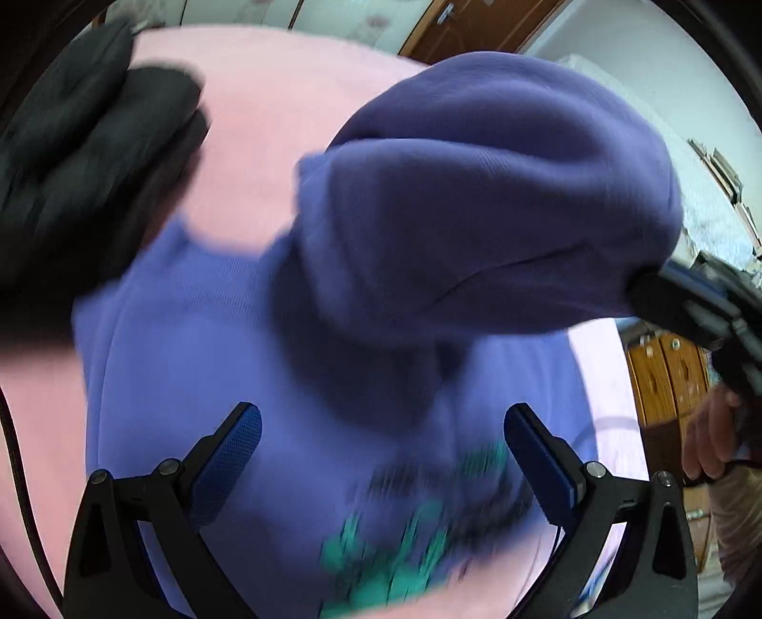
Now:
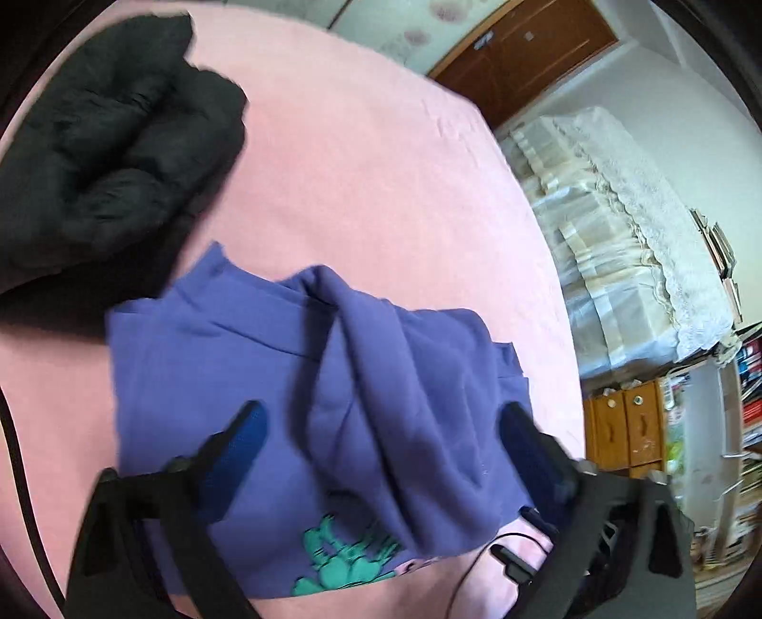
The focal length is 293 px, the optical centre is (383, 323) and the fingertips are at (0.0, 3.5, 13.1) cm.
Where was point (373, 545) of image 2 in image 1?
[416, 546]
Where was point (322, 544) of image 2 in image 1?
[347, 551]
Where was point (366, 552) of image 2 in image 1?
[408, 555]
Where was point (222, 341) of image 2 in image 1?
[201, 323]
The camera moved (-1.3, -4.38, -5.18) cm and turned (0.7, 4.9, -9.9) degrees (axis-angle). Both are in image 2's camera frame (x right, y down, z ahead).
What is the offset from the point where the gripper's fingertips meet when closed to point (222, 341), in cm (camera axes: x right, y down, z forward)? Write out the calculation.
Same point in image 1: (201, 323)
Lens distortion: too large to triangulate
Depth ≈ 22.0 cm
Right of the camera ≈ -13.5 cm
Down from the camera ≈ 1.5 cm
From the fingertips = (right, down, depth) - fingertips = (-13.5, 1.5, 22.0) - (0.0, 3.5, 13.1) = (-13.5, -2.0, 8.9) cm
If I closed now, would that point be between the fingertips? no
